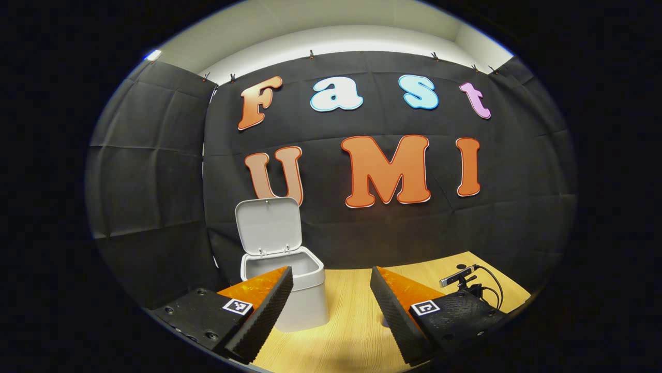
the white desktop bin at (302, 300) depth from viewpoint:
0.35 m
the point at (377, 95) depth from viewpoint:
0.60 m
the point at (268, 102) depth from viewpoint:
0.71 m
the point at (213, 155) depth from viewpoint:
0.75 m
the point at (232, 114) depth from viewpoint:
0.77 m
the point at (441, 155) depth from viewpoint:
0.56 m
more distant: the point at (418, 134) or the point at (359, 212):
the point at (359, 212)
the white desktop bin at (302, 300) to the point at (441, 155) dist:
0.75 m
